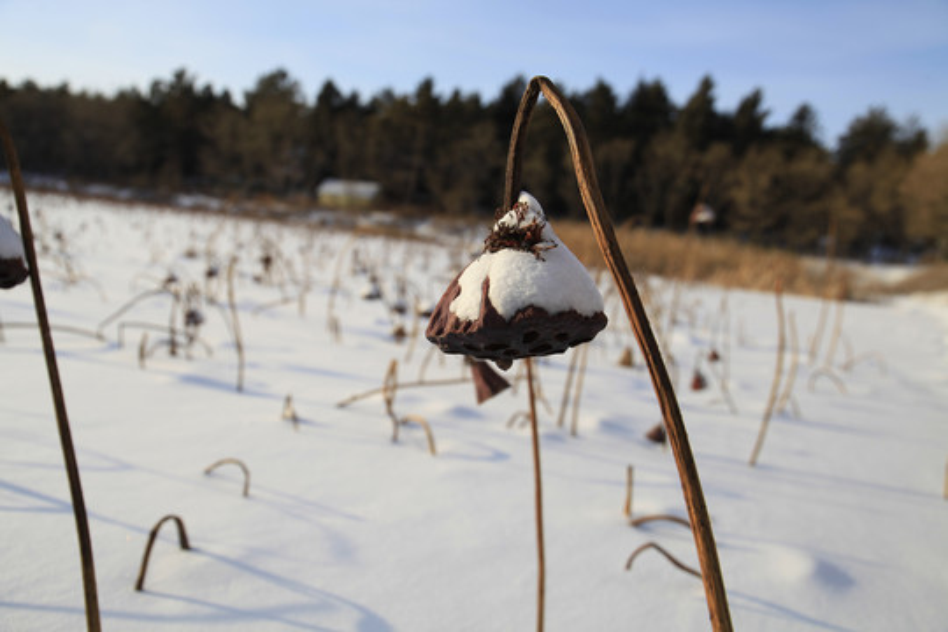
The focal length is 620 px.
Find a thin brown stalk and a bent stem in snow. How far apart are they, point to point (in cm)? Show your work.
Thin brown stalk: at (776, 376), depth ≈ 182.8 cm
Bent stem in snow: at (151, 543), depth ≈ 109.0 cm
Offset across the image ≈ 148.2 cm
Depth offset = 182.8 - 109.0 = 73.8 cm
Straight-line distance = √(offset across the image² + depth offset²) = √(148.2² + 73.8²) = 165.6 cm
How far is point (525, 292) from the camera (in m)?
0.664
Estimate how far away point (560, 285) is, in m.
0.674
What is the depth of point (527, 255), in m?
0.701
